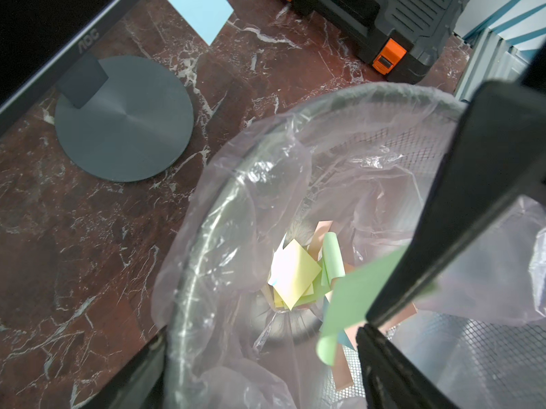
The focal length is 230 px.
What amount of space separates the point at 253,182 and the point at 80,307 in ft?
1.174

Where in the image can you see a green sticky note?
(352, 293)

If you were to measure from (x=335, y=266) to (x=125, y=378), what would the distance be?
218 millimetres

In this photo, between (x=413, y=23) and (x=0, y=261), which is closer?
(x=0, y=261)

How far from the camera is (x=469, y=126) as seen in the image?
0.061 m

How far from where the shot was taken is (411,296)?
0.079m

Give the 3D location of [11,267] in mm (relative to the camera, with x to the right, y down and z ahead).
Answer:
(-355, 80, 302)

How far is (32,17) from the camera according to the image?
0.503ft

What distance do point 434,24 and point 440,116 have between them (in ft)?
1.386

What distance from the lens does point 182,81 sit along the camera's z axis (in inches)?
15.39

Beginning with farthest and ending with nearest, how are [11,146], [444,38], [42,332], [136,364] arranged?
[444,38] > [11,146] > [42,332] > [136,364]

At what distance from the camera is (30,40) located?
0.159 meters

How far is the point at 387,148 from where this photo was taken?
0.163 m

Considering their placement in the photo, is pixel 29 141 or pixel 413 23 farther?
pixel 413 23

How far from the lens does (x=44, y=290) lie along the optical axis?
0.305 metres

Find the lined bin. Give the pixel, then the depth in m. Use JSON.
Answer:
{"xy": [188, 283], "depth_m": 0.086}

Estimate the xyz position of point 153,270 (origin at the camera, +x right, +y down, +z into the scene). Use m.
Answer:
(-0.176, 0.090, 0.334)

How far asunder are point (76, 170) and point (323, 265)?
14.89 inches

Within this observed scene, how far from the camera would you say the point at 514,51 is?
1.810 feet
